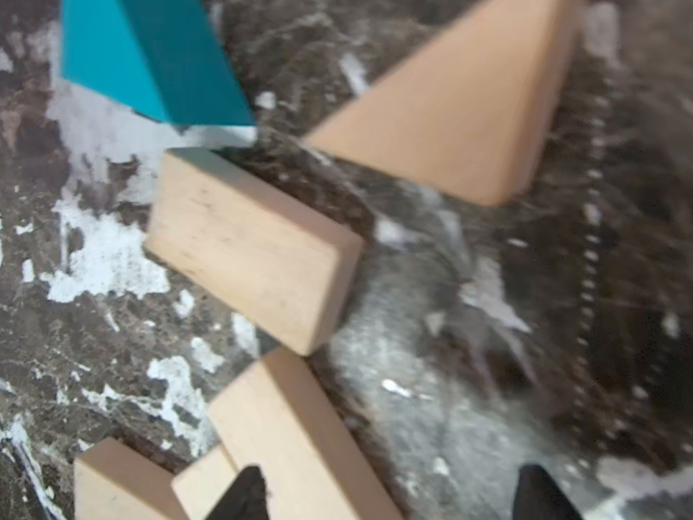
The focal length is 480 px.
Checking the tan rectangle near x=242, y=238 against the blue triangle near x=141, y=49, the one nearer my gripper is the tan rectangle.
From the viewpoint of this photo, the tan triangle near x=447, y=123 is eight centimetres away.
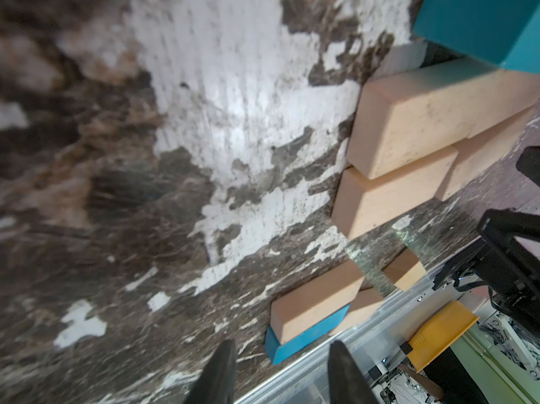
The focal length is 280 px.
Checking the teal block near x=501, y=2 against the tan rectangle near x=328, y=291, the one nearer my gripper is the tan rectangle.
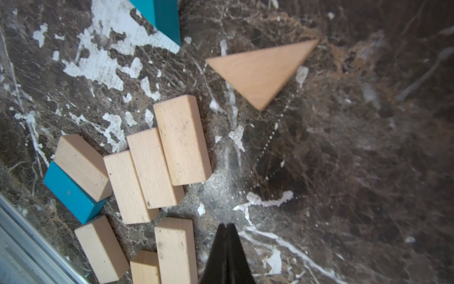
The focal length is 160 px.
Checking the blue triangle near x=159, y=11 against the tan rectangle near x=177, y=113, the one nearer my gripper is the tan rectangle.
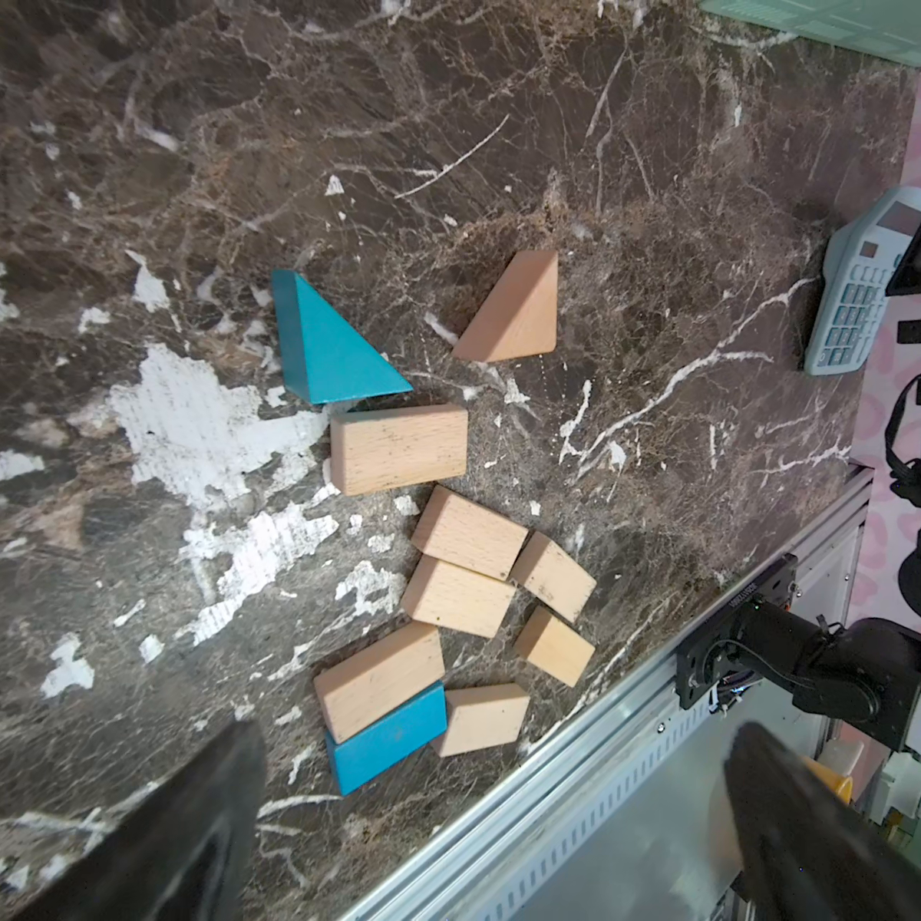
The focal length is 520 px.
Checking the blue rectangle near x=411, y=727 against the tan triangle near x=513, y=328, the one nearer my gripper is the tan triangle.
